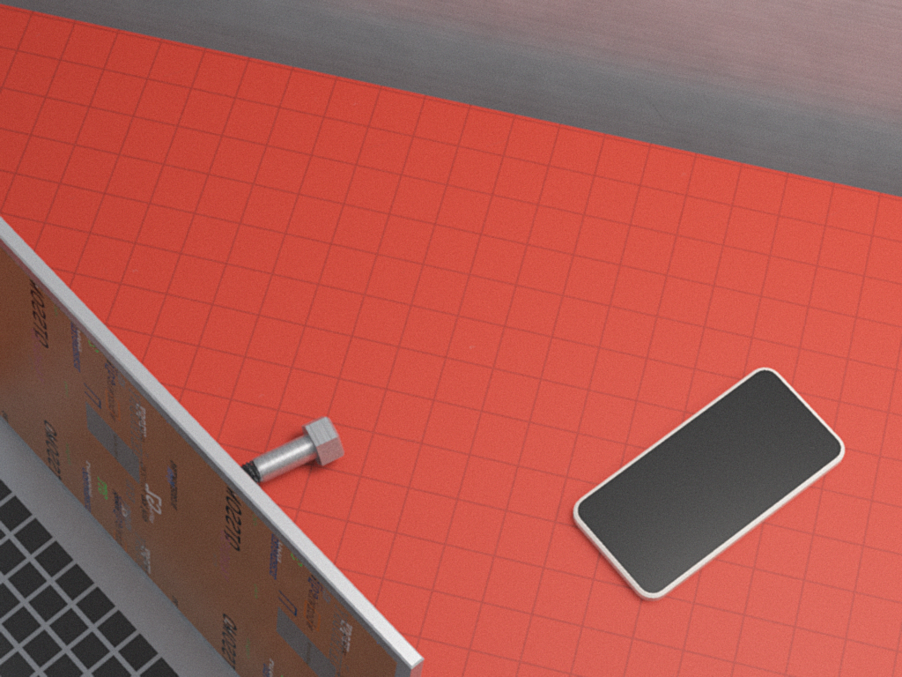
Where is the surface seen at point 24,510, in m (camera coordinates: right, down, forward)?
(-0.245, 0.099, 1.356)

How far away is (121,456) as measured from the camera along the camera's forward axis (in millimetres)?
1243

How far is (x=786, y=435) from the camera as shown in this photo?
138.4 cm

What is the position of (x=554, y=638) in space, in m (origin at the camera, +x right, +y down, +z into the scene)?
(0.059, 0.170, 1.335)

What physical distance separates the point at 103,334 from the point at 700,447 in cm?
38.8

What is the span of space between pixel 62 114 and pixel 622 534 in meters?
0.451

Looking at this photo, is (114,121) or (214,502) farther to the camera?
(114,121)

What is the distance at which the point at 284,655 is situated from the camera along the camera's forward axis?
4.007ft

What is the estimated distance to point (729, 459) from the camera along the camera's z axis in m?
1.376

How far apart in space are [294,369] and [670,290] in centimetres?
23.4

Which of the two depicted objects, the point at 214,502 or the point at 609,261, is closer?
the point at 214,502

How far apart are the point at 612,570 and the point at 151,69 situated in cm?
44.6

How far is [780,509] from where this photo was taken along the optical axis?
4.498ft

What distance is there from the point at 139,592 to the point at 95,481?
7.4cm

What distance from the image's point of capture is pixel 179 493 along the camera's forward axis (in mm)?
1203

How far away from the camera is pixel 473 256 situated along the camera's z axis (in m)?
1.448

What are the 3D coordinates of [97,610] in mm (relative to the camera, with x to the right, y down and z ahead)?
(-199, 153, 1328)

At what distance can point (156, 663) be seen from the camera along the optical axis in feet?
4.311

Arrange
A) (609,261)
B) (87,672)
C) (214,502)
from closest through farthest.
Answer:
(214,502), (87,672), (609,261)

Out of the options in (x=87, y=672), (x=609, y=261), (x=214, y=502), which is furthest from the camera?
(x=609, y=261)

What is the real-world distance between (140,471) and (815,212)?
0.475m

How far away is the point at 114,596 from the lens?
4.374ft

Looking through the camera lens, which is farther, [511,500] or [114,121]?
[114,121]
